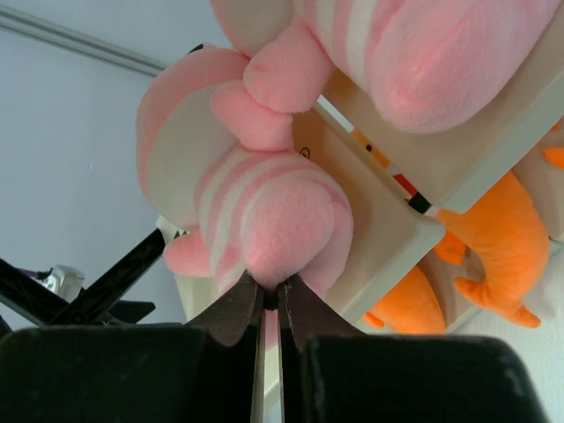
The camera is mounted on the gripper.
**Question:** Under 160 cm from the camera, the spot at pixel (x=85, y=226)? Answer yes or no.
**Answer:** Yes

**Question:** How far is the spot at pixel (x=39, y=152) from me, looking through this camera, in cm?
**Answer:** Depth: 63.0 cm.

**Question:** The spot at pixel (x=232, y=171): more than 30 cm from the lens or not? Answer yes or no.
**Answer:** No

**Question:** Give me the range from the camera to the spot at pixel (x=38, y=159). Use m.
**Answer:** Roughly 0.628 m.

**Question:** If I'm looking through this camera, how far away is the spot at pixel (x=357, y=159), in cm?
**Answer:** Its depth is about 17.9 cm.

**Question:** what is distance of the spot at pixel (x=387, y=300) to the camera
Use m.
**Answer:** Its depth is about 0.320 m.

